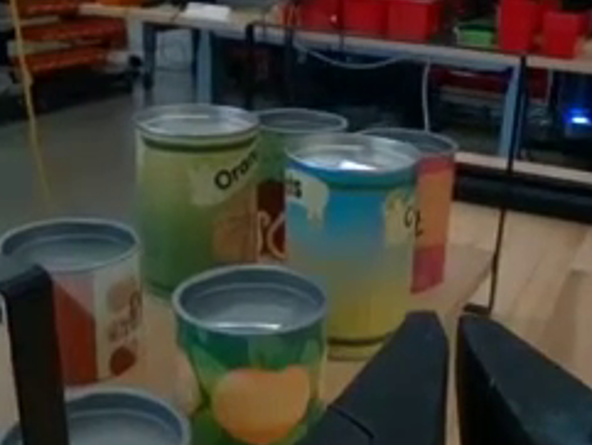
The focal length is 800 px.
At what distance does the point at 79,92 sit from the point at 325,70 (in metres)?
2.025

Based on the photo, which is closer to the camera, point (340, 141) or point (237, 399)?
point (237, 399)

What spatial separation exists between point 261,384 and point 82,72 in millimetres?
4730

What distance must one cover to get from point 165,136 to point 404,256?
0.455ft

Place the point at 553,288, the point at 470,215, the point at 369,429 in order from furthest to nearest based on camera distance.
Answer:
the point at 470,215 → the point at 553,288 → the point at 369,429

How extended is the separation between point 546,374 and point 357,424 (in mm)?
23

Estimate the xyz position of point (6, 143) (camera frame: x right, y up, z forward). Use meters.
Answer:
(-1.315, 0.362, 3.827)

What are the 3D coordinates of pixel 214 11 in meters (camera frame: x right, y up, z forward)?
(-0.303, 0.817, 3.127)

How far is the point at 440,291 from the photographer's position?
0.478 meters

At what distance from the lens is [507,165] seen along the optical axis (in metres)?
0.859

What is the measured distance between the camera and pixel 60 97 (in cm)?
469.4

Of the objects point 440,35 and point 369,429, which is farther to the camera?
point 440,35

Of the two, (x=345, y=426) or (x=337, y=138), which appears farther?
(x=337, y=138)

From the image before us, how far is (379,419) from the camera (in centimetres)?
7.2

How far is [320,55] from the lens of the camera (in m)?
2.990

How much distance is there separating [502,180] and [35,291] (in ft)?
2.335

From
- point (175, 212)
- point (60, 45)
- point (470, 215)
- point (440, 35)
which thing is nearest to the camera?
point (175, 212)

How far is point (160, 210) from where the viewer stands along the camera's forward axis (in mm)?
444

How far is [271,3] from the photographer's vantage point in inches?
125.27

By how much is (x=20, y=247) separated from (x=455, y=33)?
2.559 metres

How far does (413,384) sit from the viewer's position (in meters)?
0.080

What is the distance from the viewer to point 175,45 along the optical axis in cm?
511.0

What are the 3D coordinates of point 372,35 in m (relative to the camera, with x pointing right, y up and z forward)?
(0.274, 0.656, 2.781)
